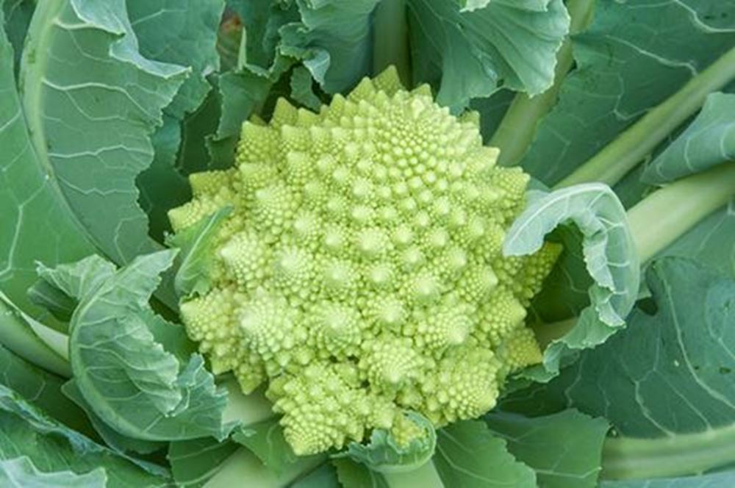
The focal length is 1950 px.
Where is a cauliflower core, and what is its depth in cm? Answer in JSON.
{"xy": [366, 267], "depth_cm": 82.5}
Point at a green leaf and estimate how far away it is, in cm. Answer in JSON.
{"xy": [597, 255], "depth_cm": 79.0}
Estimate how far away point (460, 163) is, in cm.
83.4
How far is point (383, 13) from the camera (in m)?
0.898
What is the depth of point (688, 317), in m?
0.861
